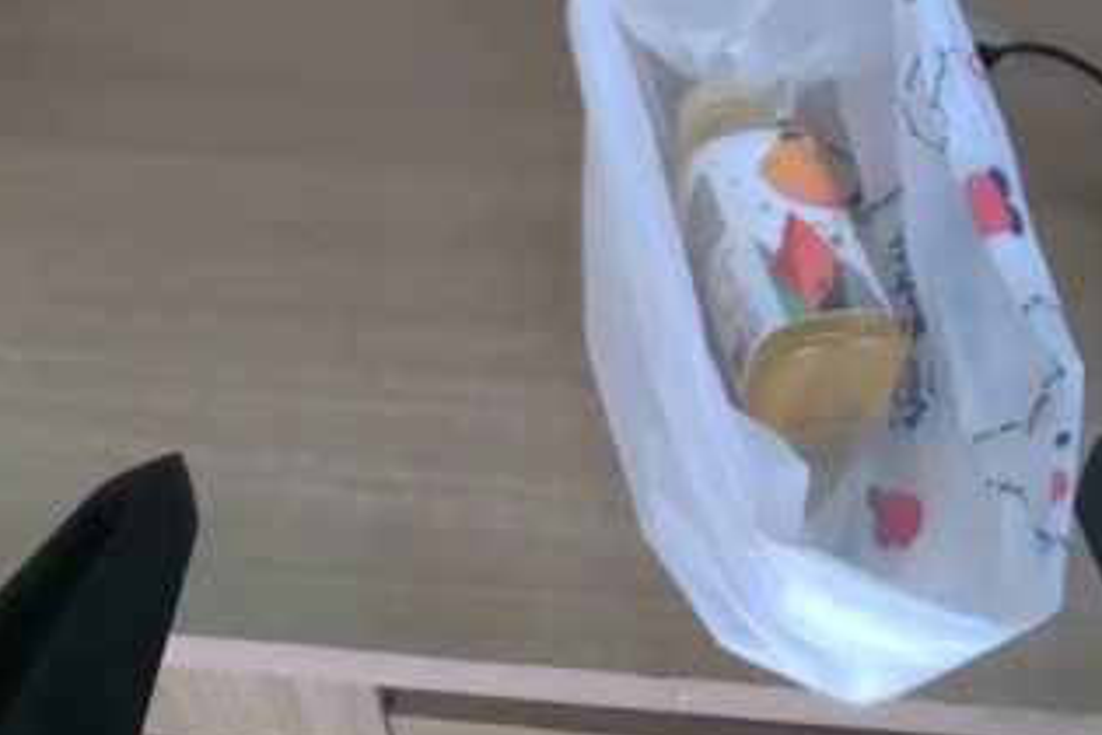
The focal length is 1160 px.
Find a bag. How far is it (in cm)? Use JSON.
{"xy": [823, 589], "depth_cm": 34.4}
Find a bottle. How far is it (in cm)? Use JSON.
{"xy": [809, 334], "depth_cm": 43.6}
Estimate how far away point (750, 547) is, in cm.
35.1
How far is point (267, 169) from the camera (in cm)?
56.3
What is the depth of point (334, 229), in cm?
54.2
